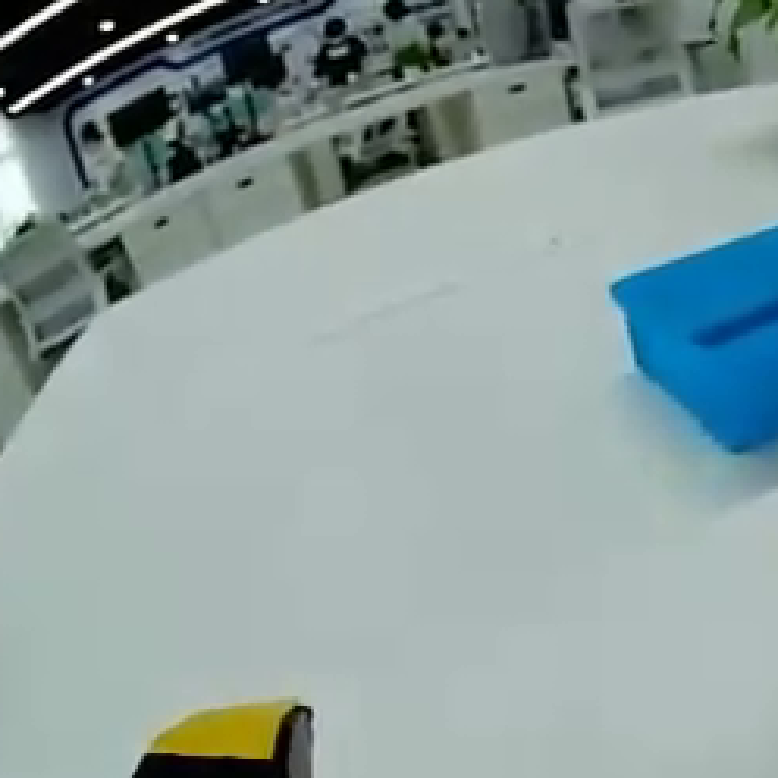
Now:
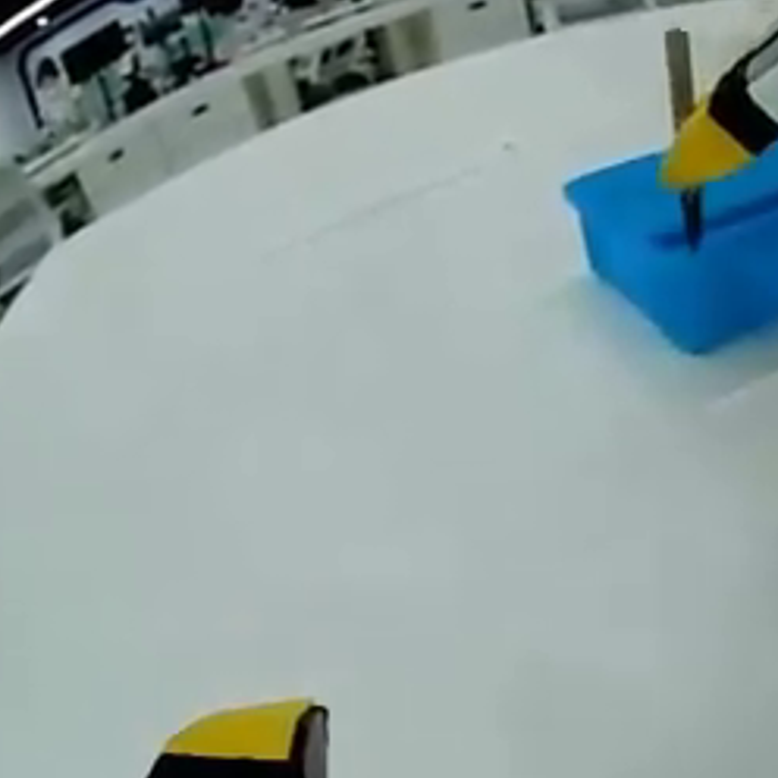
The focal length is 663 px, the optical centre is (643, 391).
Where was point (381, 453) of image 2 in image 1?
[433, 540]
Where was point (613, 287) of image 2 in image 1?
[657, 385]
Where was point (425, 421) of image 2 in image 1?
[476, 512]
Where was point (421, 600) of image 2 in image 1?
[473, 682]
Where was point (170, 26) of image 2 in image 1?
[215, 96]
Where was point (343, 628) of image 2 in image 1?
[396, 705]
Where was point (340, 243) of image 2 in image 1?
[390, 330]
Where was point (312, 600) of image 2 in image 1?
[365, 677]
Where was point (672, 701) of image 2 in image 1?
out of view
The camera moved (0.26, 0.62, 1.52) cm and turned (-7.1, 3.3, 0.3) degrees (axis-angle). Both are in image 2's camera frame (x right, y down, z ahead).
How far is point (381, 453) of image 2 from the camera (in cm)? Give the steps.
Match in image 1: (433, 540)
Lens distortion: too large to triangulate
Depth by eye ≈ 28.0 cm
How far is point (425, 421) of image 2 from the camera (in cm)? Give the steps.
Match in image 1: (476, 512)
Lens distortion: too large to triangulate
Depth by eye ≈ 29.2 cm
